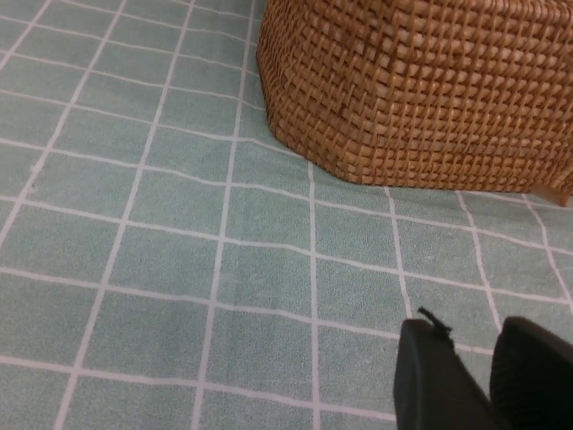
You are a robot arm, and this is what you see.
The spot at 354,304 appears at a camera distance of 0.259 m.
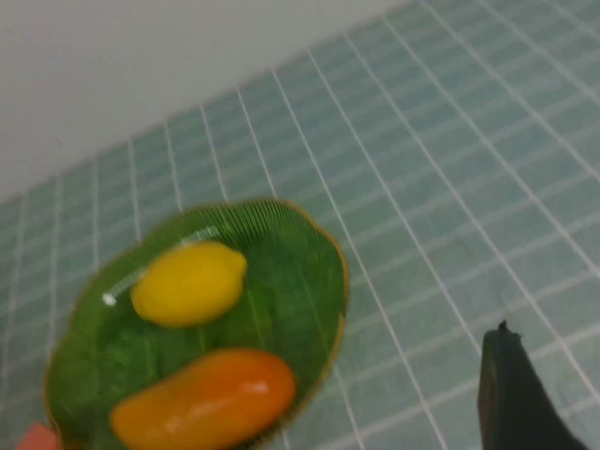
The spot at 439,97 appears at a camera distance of 0.530 m.
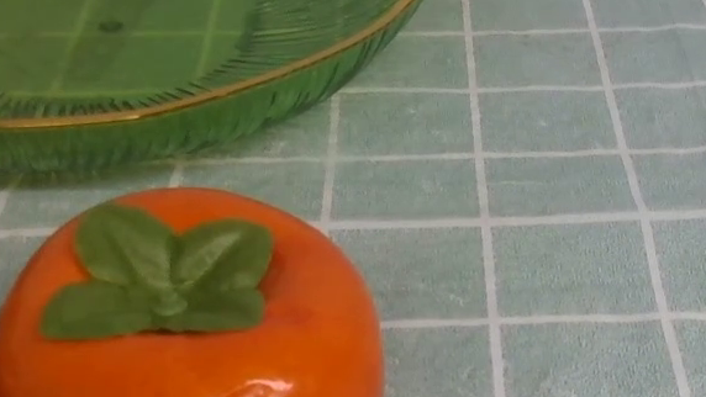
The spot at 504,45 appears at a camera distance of 0.421 m.
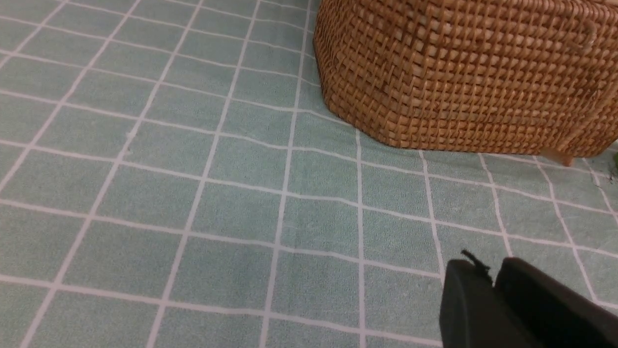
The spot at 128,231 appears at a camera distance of 0.228 m.
